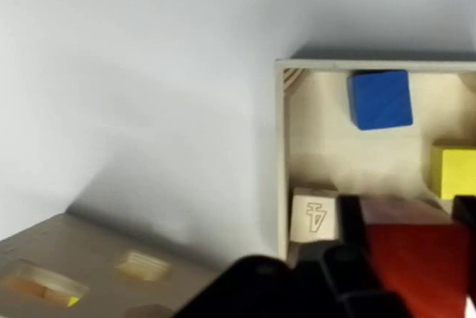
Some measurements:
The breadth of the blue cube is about 0.033 m.
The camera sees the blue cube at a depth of 0.295 m.
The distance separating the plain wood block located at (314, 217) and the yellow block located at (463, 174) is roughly 0.094 m.
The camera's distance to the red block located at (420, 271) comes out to 0.146 m.
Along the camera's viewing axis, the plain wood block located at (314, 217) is 0.326 m out.
